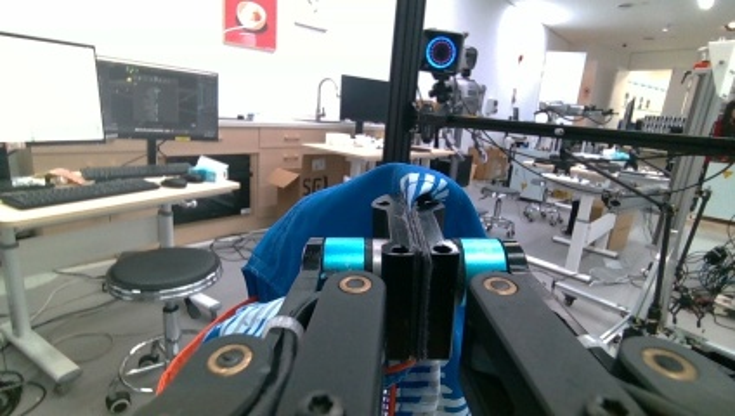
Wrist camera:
Prompt: Estimate the camera's range to the spot at pixel 240,167.
Response: Looking through the camera, the spot at pixel 240,167 is about 9.1 ft away.

Prompt: Estimate the camera's range to the spot at pixel 416,103.
Response: Looking through the camera, the spot at pixel 416,103 is about 4.6 ft away.

Prompt: Estimate the camera's range to the spot at pixel 422,155.
Response: Looking through the camera, the spot at pixel 422,155 is about 8.8 ft away.

Prompt: Estimate the camera's range to the spot at pixel 203,28.
Response: Looking through the camera, the spot at pixel 203,28 is about 9.0 ft away.

Prompt: Estimate the camera's range to the spot at pixel 44,274.
Response: Looking through the camera, the spot at pixel 44,274 is about 6.6 ft away.

Prompt: Estimate the camera's range to the spot at pixel 605,323.
Response: Looking through the camera, the spot at pixel 605,323 is about 6.5 ft away.

